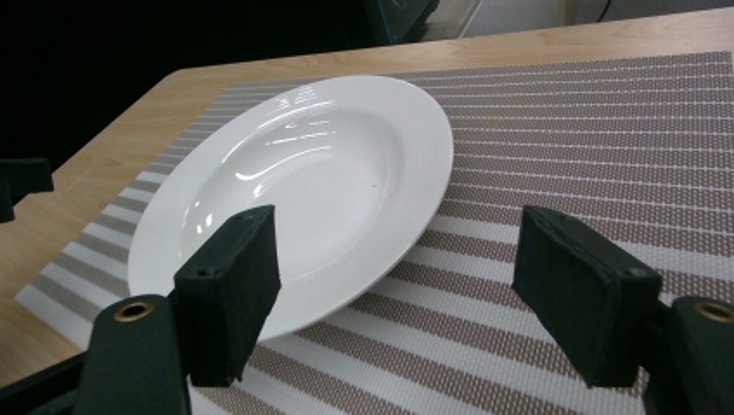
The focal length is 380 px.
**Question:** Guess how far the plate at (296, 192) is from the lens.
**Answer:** The depth is 0.268 m.

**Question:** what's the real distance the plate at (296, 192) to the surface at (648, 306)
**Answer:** Somewhere around 0.228 m.

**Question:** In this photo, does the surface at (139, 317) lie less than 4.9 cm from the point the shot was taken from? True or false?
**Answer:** false

